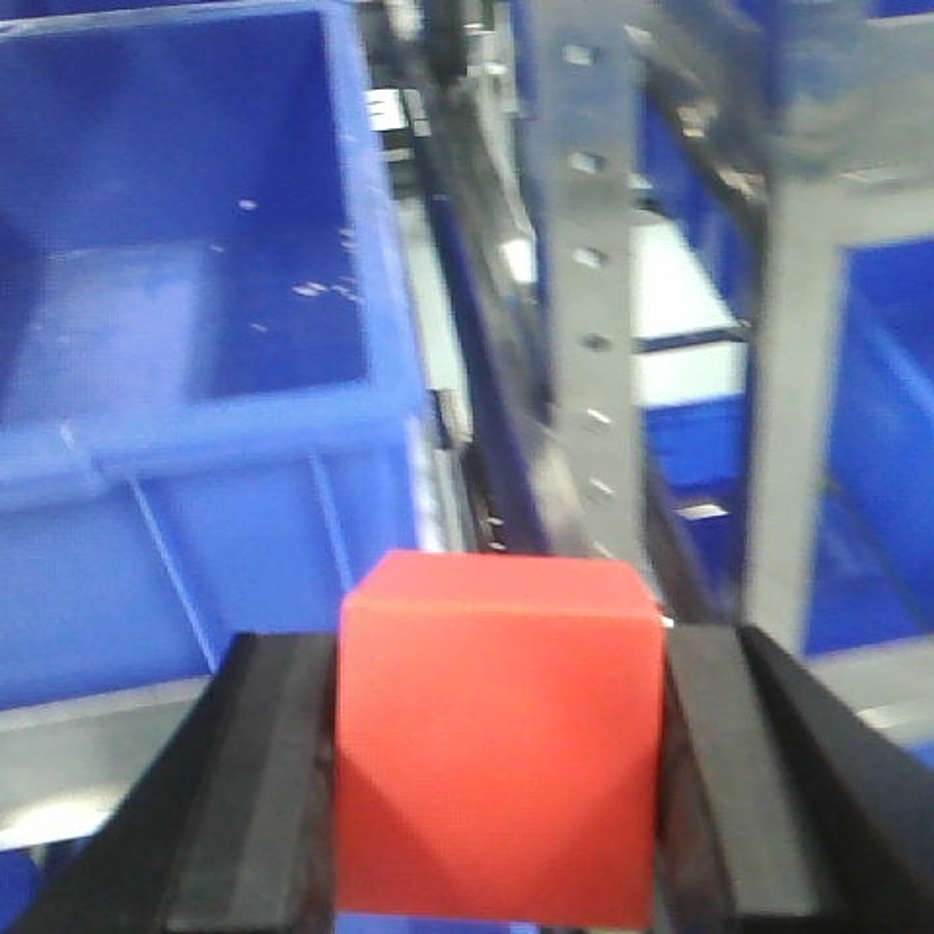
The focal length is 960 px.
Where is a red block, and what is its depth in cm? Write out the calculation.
Pixel: (501, 680)
Opposite edges: (338, 733), (659, 745)
Apparent size = √((659 − 338)² + (745 − 733)²) = 321 px
Physical size ≈ 3.3 cm
Distance from the camera = focal length × physical size / apparent size = 960 × 3.3 / 321 = 9.9 cm
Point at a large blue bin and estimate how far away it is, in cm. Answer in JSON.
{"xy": [146, 378], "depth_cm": 65.9}
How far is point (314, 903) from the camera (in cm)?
8.4
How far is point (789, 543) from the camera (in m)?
0.555
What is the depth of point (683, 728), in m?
0.095
